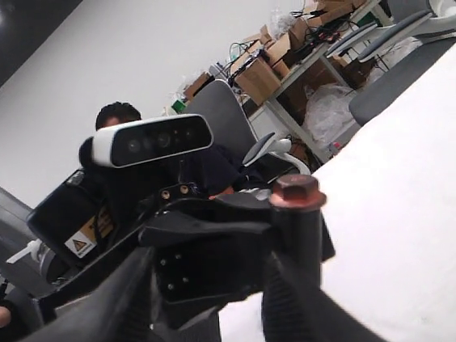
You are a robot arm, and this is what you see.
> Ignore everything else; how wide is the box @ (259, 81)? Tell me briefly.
The box @ (259, 81) has a width of 17.1 centimeters.
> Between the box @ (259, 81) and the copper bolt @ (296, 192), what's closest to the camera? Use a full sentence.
Of the box @ (259, 81) and the copper bolt @ (296, 192), nearest the camera position is the copper bolt.
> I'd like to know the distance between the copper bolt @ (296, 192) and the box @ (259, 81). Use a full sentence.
Going straight from the copper bolt @ (296, 192) to the box @ (259, 81) covers 188.4 centimeters.
